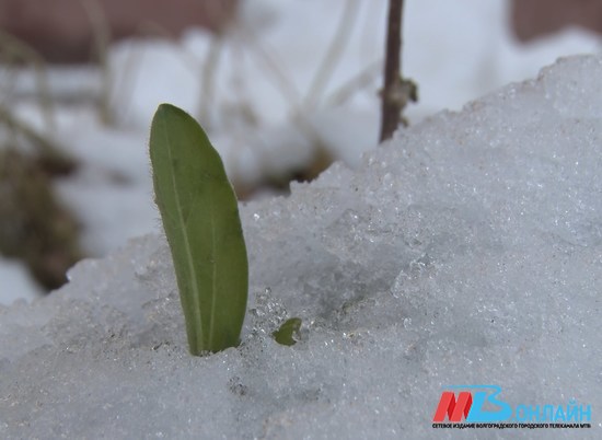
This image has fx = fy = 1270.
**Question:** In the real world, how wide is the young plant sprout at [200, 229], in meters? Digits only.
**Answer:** 0.018

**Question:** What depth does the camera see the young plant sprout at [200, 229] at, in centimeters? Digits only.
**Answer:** 30.9

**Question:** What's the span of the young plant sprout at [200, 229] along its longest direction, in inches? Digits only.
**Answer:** 2.4

